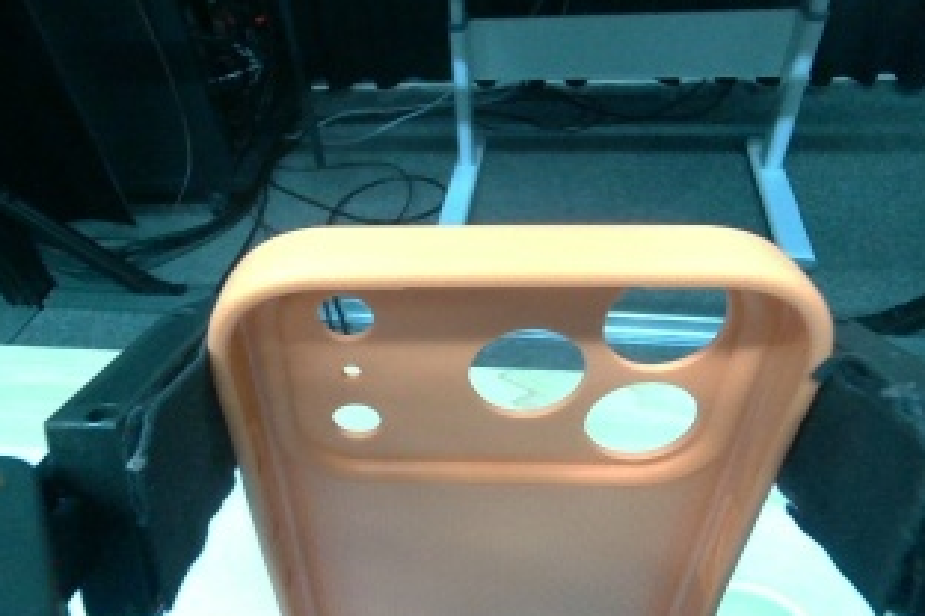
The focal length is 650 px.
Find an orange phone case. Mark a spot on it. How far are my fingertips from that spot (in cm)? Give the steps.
Where the fingertips would meet: pixel (482, 335), depth ≈ 11.2 cm
Orange phone case: pixel (469, 531), depth ≈ 9.9 cm
Ahead = object depth - fingertip depth = 9.9 - 11.2 = -1.3 cm
Right of the fingertips ≈ -0.3 cm
Down from the fingertips ≈ 2.9 cm
Total distance = √(ahead² + right² + down²) = √((-1.3)² + (-0.3)² + 2.9²) = 3.2 cm
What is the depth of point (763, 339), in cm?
8.0
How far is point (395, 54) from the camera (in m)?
2.036
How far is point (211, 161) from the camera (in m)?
1.527
